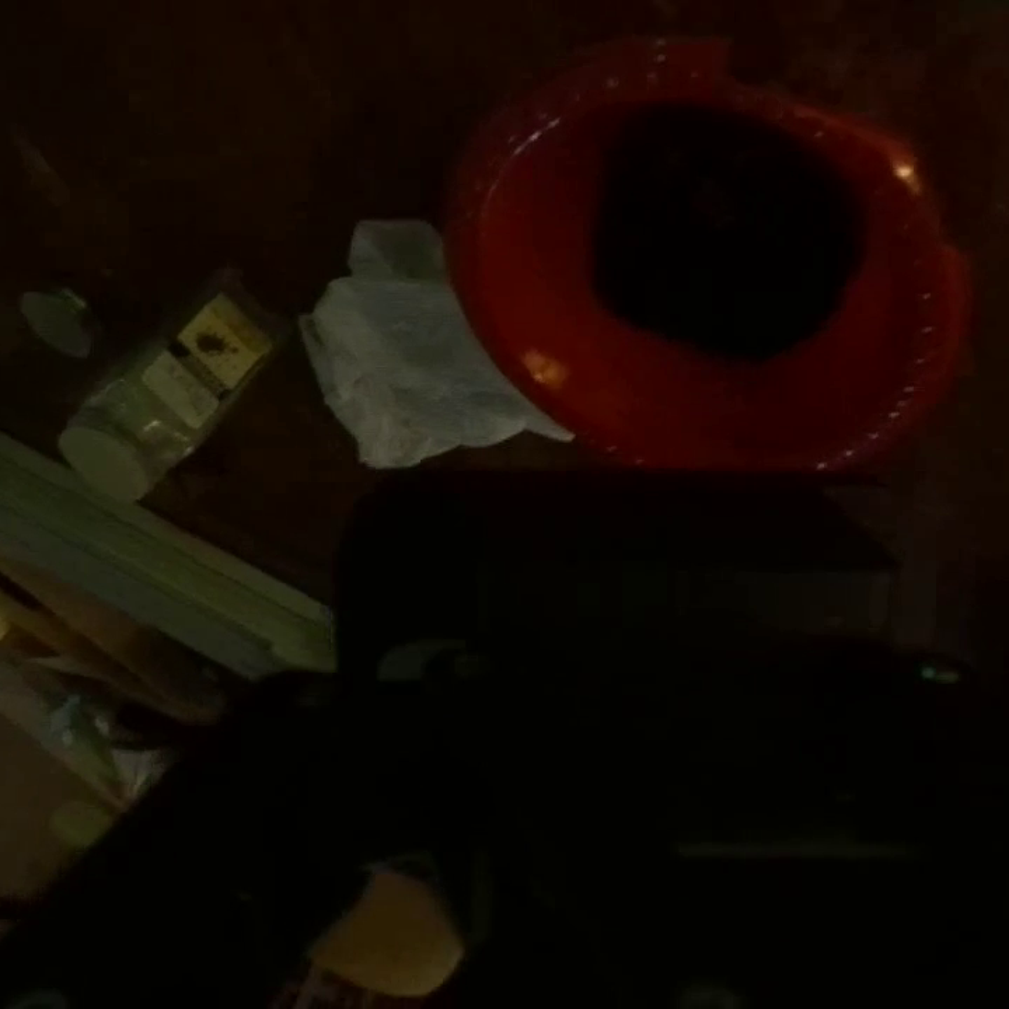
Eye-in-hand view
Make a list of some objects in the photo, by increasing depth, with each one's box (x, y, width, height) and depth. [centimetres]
red plastic bowl: [446, 39, 522, 433], 31.4 cm
black object: [593, 105, 269, 257], 32.0 cm
clear plastic bottle: [59, 273, 220, 227], 40.7 cm
white crumpled tissue: [301, 220, 271, 248], 42.2 cm

